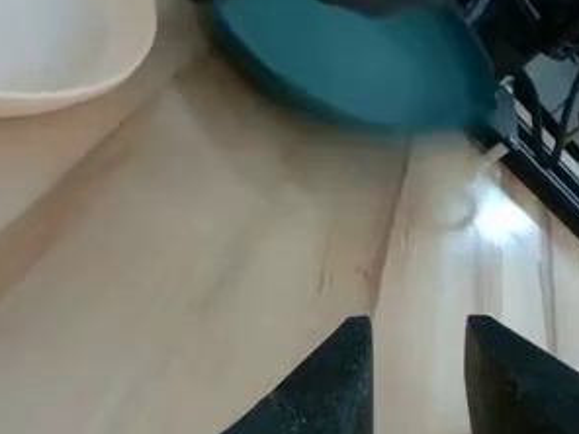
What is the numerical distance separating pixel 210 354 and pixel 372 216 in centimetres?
14.8

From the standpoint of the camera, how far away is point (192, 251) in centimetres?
24.6

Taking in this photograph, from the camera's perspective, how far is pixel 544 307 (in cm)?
41.9

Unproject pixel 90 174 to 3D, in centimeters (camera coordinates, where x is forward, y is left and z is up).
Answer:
(23.6, 7.0, 1.5)

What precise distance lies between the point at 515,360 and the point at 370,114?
0.937ft

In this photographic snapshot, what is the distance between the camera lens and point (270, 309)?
0.253 metres

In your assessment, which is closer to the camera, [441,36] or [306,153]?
[306,153]

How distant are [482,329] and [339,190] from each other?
0.242 m

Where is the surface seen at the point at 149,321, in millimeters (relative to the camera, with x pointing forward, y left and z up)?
(215, 45, -35)

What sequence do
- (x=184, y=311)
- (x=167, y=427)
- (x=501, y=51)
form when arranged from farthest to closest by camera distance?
(x=501, y=51) → (x=184, y=311) → (x=167, y=427)

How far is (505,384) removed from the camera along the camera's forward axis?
0.080 meters

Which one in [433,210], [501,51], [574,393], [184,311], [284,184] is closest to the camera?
[574,393]

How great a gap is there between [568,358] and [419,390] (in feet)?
0.564

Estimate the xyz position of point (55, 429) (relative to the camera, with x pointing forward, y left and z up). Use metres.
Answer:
(0.176, 0.062, -0.057)

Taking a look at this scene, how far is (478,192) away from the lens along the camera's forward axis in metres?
0.454

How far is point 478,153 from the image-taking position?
19.72 inches

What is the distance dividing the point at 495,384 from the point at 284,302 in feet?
0.590

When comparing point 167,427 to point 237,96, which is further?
point 237,96

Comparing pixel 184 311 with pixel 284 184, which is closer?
pixel 184 311

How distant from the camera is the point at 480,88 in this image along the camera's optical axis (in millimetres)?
419

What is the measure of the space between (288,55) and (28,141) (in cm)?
15.4

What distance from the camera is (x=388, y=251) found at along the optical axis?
0.331 m

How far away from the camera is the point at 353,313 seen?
28.5 centimetres
